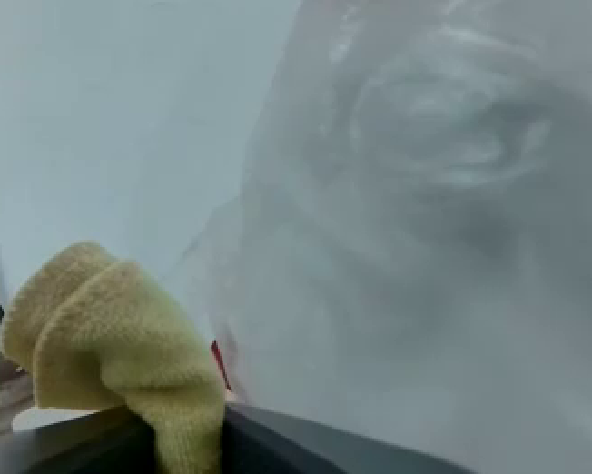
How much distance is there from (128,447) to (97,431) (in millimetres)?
11

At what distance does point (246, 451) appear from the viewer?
0.235ft

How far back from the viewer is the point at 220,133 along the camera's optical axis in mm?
327

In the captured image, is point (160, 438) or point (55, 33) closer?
point (160, 438)

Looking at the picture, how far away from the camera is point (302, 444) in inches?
2.77

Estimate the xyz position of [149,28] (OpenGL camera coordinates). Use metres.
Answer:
(-0.203, 0.353, -0.355)

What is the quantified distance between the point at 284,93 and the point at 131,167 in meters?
0.263

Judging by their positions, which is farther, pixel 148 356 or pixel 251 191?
pixel 251 191

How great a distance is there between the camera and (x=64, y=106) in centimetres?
44.4

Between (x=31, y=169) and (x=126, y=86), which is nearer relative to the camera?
(x=126, y=86)

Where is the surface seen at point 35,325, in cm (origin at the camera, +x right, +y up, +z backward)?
(-8.2, -2.8, -5.9)

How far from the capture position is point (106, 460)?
46 mm

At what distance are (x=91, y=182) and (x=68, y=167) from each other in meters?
0.110

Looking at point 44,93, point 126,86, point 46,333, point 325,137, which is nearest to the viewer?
point 46,333

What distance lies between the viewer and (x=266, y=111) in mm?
309

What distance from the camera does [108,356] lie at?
6.5cm

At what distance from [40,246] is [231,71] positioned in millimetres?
643

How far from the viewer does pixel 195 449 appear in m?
0.070

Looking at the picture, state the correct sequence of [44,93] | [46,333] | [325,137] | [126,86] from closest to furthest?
1. [46,333]
2. [325,137]
3. [126,86]
4. [44,93]

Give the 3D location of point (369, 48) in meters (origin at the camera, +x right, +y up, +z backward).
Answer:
(0.086, 0.190, -0.272)

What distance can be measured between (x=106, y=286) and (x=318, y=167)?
0.253 m

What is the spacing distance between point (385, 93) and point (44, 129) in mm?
729

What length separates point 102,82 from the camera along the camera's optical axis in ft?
1.317
